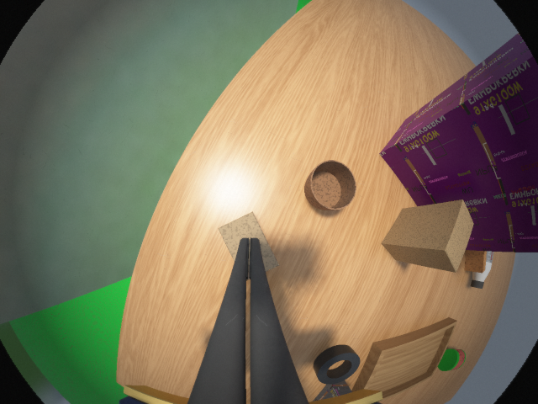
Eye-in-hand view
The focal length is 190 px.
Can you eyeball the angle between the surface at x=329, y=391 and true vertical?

0 deg

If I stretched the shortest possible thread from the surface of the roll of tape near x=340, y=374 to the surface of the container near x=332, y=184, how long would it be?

0.16 m

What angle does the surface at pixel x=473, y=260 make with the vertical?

0 deg

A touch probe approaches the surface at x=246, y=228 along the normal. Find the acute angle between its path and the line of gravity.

0 deg

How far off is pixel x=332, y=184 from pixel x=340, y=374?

0.23 m

